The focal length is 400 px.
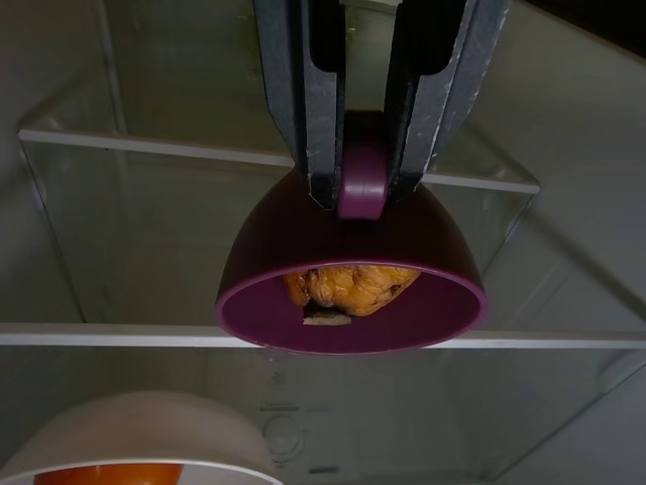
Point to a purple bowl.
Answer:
(348, 243)

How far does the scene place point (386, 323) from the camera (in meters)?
0.20

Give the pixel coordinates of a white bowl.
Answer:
(131, 446)

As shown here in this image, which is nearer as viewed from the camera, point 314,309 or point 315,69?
point 315,69

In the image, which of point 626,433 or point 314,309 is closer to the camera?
point 314,309

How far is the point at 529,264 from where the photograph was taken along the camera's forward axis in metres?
0.39

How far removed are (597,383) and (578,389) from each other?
20mm

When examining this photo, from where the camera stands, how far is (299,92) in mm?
68

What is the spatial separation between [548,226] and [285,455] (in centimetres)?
36.4

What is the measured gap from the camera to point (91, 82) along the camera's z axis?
43.3 centimetres

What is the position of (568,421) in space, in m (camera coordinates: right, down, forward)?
(0.202, 0.144, 0.329)

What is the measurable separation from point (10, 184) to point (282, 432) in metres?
0.36

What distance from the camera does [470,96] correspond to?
0.07 meters

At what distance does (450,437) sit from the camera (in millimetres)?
487

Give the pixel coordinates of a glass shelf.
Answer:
(252, 154)

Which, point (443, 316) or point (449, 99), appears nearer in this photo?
point (449, 99)

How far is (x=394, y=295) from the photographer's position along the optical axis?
16.5cm

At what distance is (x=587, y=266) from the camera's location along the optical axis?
1.053 ft

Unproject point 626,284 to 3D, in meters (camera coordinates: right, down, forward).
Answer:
(0.218, 0.026, 0.288)

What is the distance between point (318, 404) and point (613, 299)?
13.16 inches
